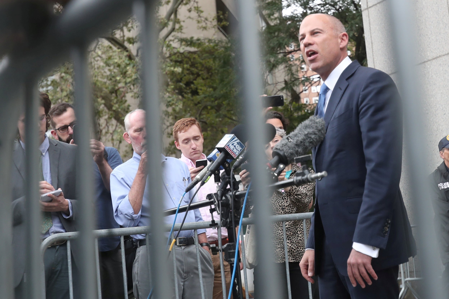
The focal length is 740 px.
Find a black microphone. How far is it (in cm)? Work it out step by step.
Location: (227, 150)
Edges: (201, 185), (243, 127)
Span in the image = sqrt((243 - 201)^2 + (185 - 127)^2) = 72 px
Physical span: about 27.0 cm
Depth = focal length * physical span / span in the image = 740 * 27.0 / 72 = 277.5 cm
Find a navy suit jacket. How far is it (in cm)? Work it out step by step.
Location: (362, 171)
Edges: (345, 274), (362, 67)
Span in the image = sqrt((362 - 345)^2 + (274 - 67)^2) = 208 px
Physical span: about 77.4 cm
Depth = focal length * physical span / span in the image = 740 * 77.4 / 208 = 275.4 cm
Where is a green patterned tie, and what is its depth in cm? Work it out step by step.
Location: (45, 214)
Edges: (40, 150), (46, 231)
Span in the image = sqrt((46 - 40)^2 + (231 - 150)^2) = 81 px
Physical span: about 37.8 cm
Depth = focal length * physical span / span in the image = 740 * 37.8 / 81 = 345.3 cm
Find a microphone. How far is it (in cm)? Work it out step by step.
Location: (218, 154)
Edges: (187, 192), (244, 130)
Span in the image = sqrt((244 - 187)^2 + (192 - 130)^2) = 84 px
Physical span: about 34.5 cm
Depth = focal length * physical span / span in the image = 740 * 34.5 / 84 = 303.9 cm
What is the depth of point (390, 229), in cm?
272.3
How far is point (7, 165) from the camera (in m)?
1.895
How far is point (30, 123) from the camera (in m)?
1.873
